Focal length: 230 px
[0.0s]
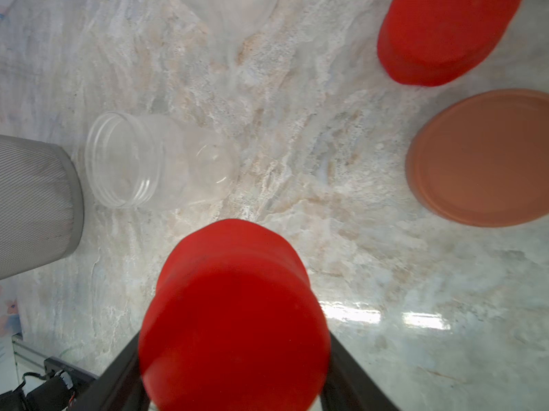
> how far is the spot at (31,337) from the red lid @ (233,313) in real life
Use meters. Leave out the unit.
0.778
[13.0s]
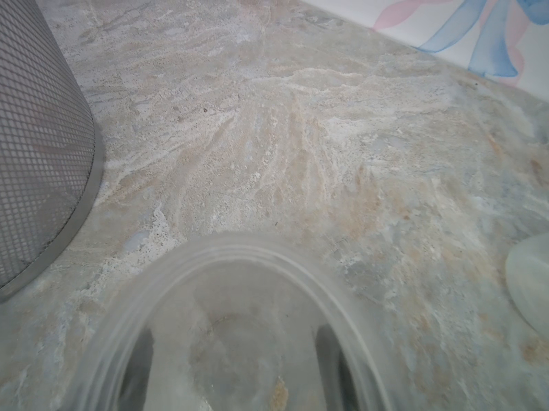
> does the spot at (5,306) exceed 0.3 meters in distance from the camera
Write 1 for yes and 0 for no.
0
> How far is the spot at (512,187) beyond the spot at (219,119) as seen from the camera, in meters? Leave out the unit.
0.046
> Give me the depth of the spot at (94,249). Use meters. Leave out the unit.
0.152
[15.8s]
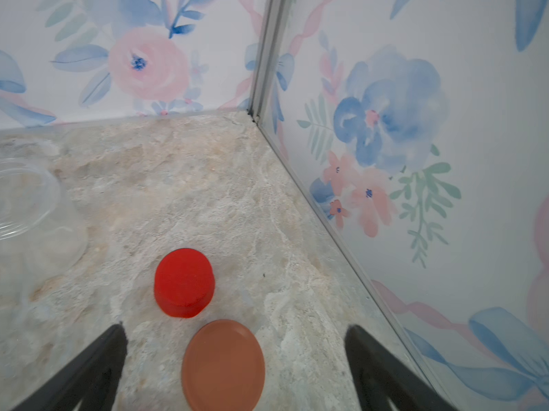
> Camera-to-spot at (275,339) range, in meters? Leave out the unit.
0.267
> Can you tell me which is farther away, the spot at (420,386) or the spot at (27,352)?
spot at (27,352)
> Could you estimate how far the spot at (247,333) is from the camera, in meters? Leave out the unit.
0.244
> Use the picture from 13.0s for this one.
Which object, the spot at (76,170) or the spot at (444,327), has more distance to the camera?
spot at (444,327)
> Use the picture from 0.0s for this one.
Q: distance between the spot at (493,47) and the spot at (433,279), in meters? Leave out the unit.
0.153
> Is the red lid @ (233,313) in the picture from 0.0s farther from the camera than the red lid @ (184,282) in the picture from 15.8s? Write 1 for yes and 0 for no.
0
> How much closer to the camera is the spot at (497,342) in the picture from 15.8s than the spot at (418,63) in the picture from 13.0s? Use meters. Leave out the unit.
0.062
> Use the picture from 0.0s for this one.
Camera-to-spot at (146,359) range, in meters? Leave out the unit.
0.069
